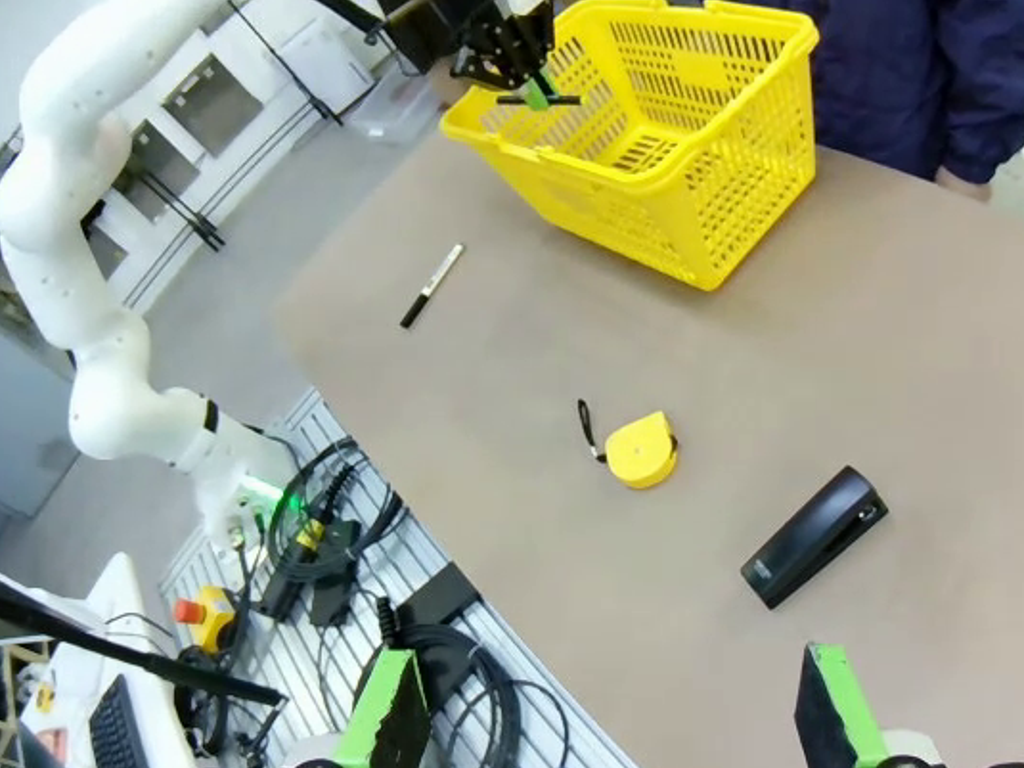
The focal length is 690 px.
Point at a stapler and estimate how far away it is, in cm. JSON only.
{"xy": [845, 506], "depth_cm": 46.7}
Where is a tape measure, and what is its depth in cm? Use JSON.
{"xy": [642, 449], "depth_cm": 59.4}
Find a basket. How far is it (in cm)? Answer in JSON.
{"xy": [680, 159], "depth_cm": 50.1}
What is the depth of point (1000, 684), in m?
0.405
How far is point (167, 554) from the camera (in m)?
2.422
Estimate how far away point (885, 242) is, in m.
0.612
